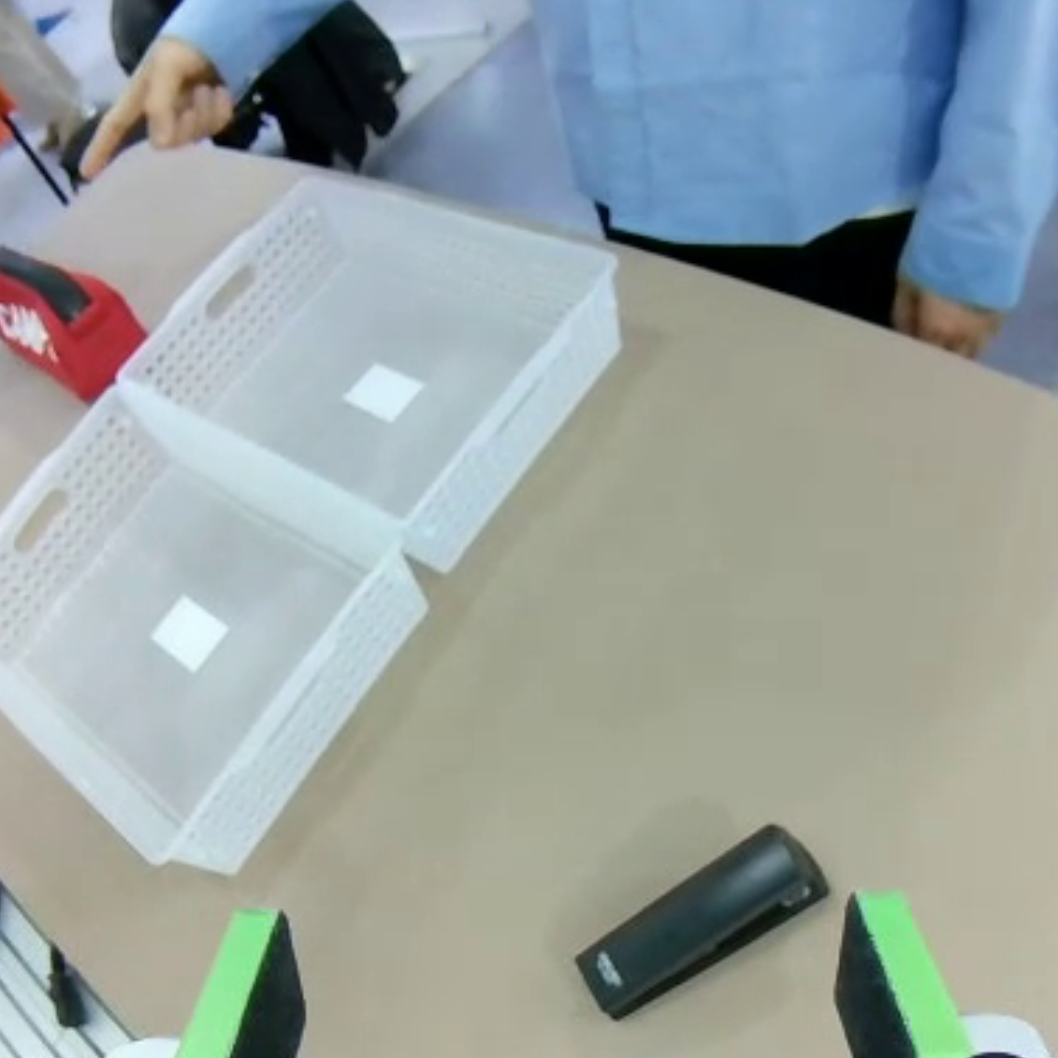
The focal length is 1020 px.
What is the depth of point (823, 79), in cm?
55.8
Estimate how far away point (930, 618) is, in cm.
51.0
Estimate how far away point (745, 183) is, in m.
0.65
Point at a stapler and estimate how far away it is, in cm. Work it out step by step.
Pixel: (700, 921)
Opposite edges: (593, 995), (810, 850)
Span in pixels = sqrt((810 - 593)^2 + (995 - 850)^2) = 261 px
Real span: about 11.6 cm
Depth = focal length * real span / span in pixels = 1020 * 11.6 / 261 = 45.3 cm
